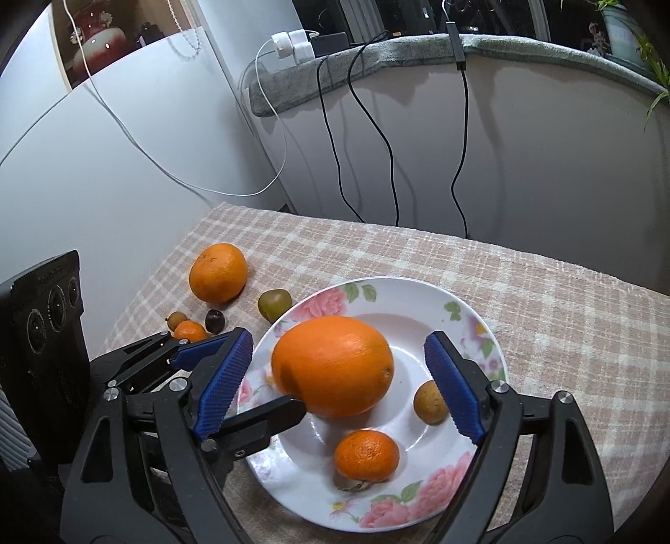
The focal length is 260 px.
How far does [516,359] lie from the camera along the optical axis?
145 millimetres

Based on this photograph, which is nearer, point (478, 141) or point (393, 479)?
point (393, 479)

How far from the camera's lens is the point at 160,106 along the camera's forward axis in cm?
32.5

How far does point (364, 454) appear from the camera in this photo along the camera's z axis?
0.108m

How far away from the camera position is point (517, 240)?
37.2 centimetres

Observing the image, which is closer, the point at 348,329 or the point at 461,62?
the point at 348,329

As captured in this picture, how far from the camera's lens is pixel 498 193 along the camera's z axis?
1.110 ft

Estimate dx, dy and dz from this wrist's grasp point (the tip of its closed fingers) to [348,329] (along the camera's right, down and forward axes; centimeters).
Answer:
(0.5, -0.1, 0.8)

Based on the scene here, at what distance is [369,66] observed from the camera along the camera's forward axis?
28.3 cm

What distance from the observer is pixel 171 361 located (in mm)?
134

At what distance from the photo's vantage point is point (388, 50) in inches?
9.88

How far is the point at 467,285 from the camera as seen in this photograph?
0.663 ft

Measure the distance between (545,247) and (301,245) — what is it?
1.333 ft

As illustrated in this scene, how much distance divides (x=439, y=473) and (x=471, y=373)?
82mm

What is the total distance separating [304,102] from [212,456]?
0.490m

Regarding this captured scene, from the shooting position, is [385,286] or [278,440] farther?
[385,286]

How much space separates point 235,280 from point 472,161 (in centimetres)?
36.4

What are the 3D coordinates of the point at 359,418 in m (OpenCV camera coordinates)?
(0.015, 0.105, 0.153)

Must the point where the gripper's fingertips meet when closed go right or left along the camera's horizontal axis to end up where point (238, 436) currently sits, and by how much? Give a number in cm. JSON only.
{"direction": "left", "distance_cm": 4.1}

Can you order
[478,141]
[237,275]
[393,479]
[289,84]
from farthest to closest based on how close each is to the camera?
[289,84] > [478,141] > [237,275] > [393,479]

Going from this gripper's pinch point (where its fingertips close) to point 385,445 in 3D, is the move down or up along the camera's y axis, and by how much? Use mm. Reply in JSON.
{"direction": "down", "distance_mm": 61}

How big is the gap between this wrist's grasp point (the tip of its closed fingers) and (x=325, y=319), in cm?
2.3

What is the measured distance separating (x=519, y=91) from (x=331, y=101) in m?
0.295

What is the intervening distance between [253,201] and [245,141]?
14.7 centimetres

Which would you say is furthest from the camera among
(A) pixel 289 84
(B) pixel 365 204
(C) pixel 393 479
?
(B) pixel 365 204

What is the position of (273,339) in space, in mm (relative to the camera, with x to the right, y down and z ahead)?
(-49, 57, 188)

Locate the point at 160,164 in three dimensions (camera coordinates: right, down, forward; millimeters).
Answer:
(-326, -185, 369)
